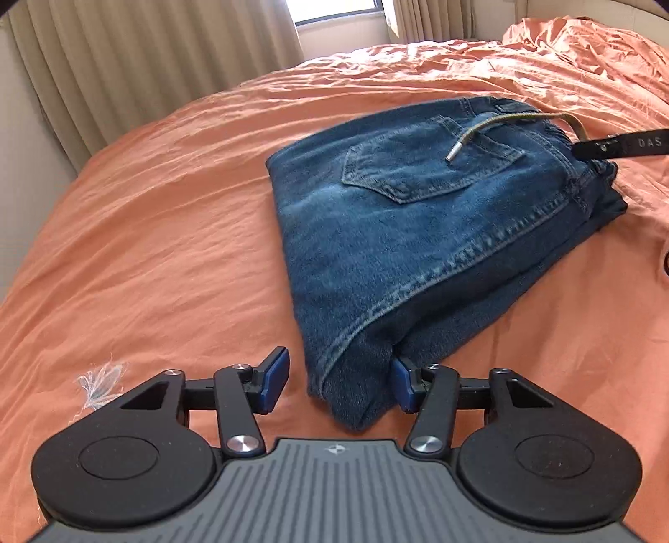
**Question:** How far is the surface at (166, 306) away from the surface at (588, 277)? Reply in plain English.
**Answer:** The estimated distance from the surface at (588, 277) to the surface at (166, 306) is 34.4 cm.

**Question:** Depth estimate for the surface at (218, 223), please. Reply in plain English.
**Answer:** The camera sees the surface at (218, 223) at a depth of 31.4 cm.

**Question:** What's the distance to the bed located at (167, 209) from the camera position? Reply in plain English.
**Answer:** Measured from the camera, the bed located at (167, 209) is 36.0 cm away.

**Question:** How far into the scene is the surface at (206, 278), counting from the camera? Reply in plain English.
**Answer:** Looking through the camera, the surface at (206, 278) is about 26.2 cm away.

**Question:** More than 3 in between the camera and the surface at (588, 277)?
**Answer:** Yes.

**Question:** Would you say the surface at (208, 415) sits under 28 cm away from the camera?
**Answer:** Yes.

